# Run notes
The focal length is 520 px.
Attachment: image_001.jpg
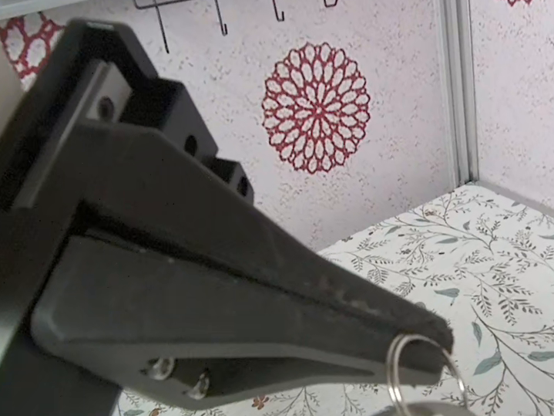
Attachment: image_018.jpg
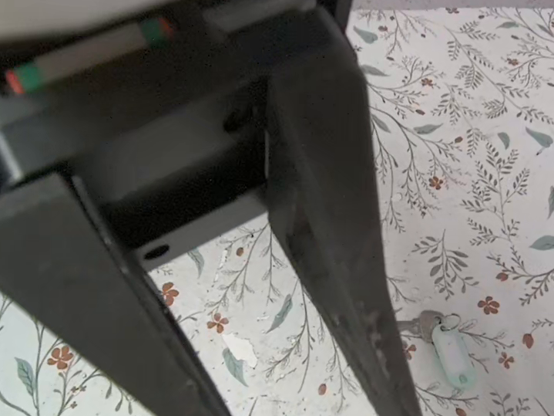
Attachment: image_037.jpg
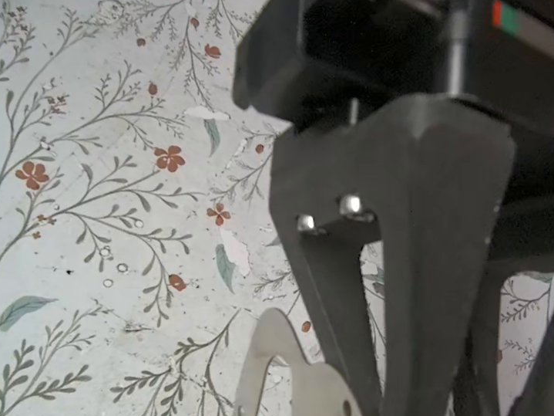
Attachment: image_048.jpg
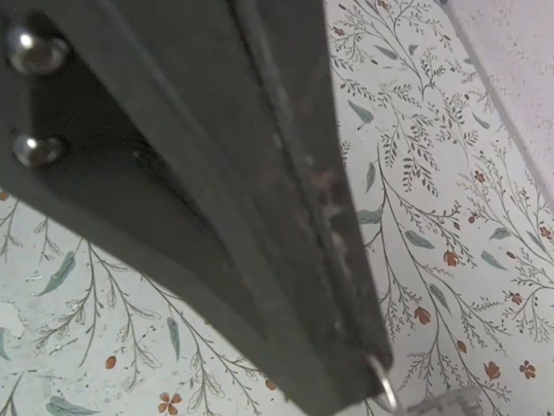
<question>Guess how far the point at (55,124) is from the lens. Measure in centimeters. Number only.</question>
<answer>9.3</answer>
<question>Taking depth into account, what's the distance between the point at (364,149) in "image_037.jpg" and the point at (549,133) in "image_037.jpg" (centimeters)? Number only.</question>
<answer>3.4</answer>
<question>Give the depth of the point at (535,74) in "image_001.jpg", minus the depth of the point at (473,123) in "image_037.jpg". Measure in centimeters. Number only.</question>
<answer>61.3</answer>
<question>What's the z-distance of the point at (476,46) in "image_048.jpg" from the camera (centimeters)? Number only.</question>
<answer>73.6</answer>
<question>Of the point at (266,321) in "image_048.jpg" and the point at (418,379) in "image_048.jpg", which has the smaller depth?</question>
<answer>point at (266,321) in "image_048.jpg"</answer>
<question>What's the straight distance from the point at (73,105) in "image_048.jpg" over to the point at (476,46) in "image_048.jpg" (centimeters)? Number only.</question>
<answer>74.6</answer>
